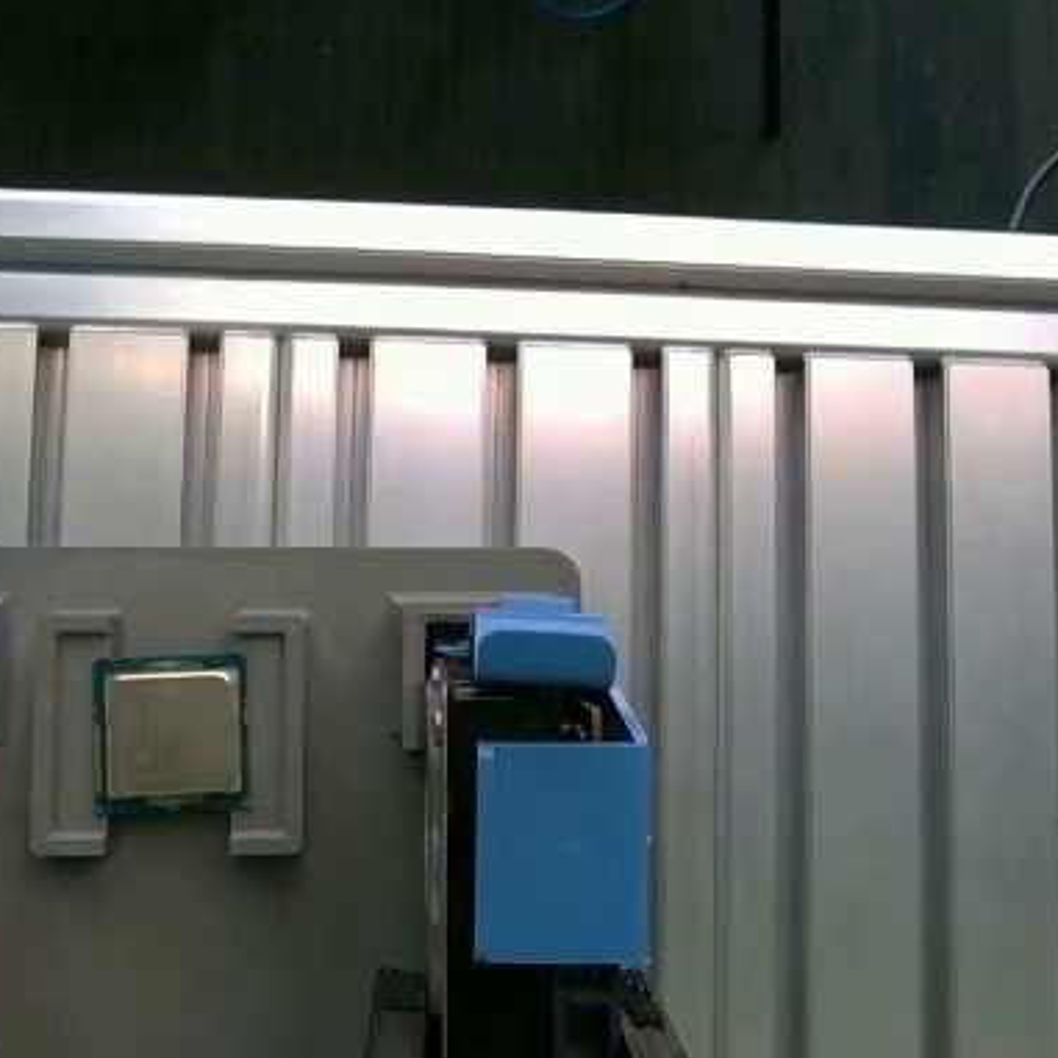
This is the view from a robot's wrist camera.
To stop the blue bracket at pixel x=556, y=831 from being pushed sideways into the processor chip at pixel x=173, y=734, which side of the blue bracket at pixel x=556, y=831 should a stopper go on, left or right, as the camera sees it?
Left.

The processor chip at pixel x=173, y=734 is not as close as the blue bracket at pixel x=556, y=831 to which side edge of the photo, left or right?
Right.

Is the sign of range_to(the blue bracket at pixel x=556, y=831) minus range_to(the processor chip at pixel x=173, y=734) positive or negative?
Negative.

